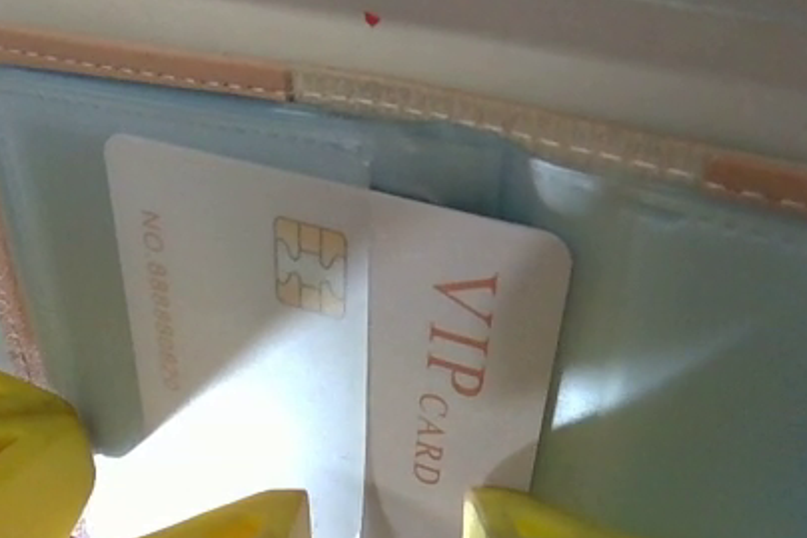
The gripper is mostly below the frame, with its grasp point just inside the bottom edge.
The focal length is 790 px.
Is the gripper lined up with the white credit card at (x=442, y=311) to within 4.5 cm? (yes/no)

yes

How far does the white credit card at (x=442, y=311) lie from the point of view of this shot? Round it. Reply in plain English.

Depth: 8 cm.

